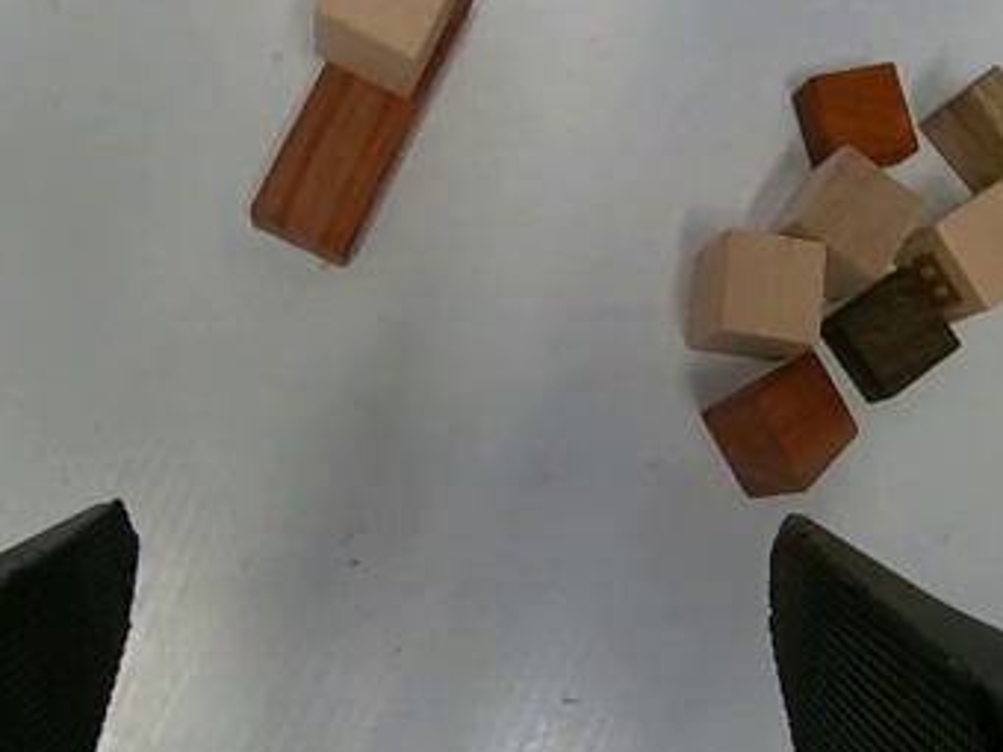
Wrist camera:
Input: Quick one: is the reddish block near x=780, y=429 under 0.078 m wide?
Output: yes
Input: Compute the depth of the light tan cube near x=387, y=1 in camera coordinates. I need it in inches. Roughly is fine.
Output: approx. 12 in
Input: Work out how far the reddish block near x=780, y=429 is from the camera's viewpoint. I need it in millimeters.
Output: approx. 311 mm
